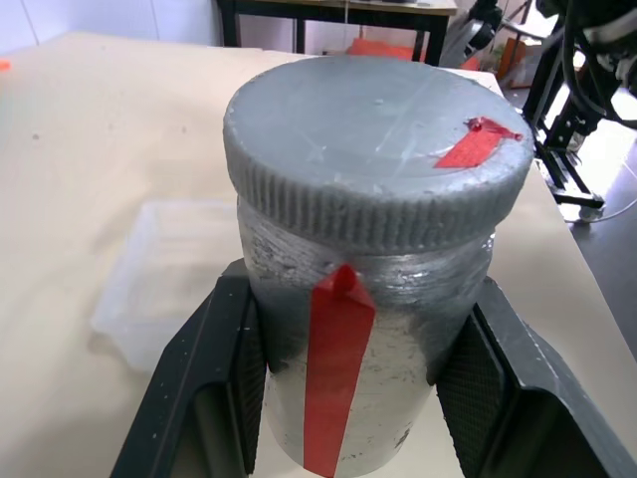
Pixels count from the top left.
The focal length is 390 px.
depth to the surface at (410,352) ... 2.6 inches
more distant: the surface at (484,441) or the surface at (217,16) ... the surface at (217,16)
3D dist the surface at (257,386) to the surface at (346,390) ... 0.7 inches
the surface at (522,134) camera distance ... 2.4 inches
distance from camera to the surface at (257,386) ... 2.9 inches
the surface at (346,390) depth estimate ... 2.8 inches
